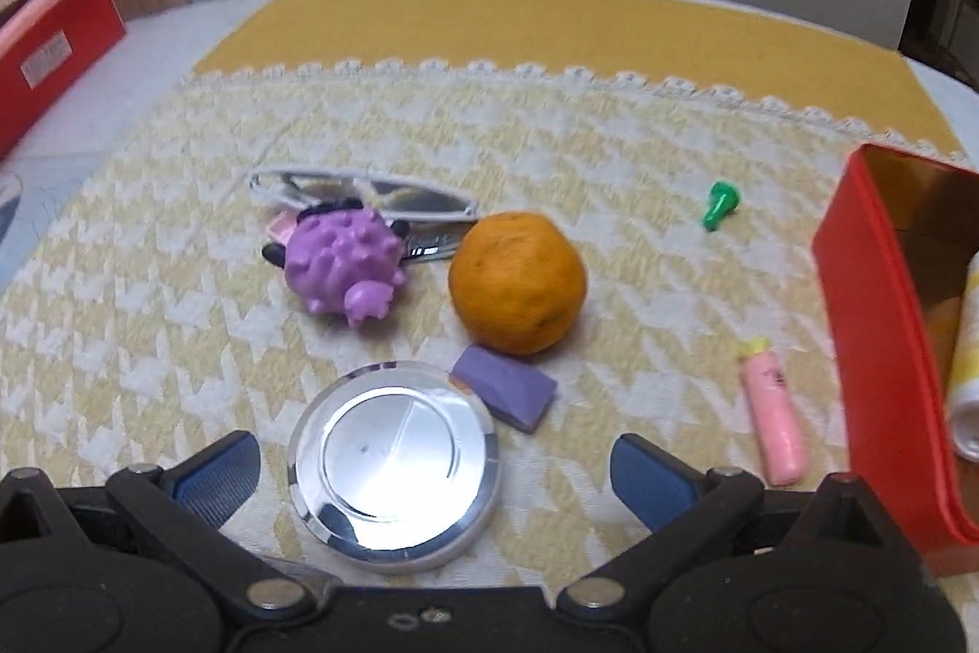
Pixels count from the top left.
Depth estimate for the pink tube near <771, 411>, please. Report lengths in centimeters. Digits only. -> 17.8
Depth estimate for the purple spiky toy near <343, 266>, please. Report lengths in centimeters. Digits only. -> 21.6
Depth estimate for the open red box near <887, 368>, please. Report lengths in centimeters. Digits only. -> 15.1
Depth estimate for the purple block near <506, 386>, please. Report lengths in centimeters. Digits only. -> 20.1
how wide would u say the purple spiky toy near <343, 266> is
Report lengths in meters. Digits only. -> 0.050
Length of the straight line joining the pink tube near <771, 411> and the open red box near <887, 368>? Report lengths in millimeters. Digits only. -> 51
